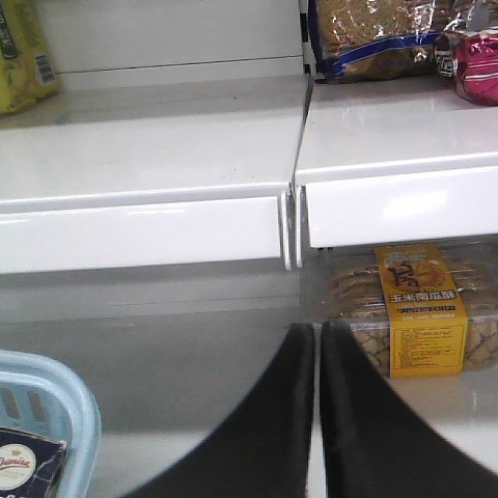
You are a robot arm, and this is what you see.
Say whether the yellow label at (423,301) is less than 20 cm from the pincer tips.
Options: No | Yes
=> No
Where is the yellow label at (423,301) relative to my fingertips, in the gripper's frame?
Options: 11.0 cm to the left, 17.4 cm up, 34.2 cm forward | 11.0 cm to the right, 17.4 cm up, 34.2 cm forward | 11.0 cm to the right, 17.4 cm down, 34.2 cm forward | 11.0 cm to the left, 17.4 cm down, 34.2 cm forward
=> 11.0 cm to the right, 17.4 cm down, 34.2 cm forward
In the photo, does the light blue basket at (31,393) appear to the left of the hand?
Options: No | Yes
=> Yes
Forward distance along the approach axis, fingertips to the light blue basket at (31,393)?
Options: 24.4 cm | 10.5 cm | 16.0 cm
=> 16.0 cm
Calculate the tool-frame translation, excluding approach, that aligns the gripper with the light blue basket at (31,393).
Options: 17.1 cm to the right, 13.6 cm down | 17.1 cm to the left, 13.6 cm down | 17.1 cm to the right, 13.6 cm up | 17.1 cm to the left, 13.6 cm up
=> 17.1 cm to the left, 13.6 cm down
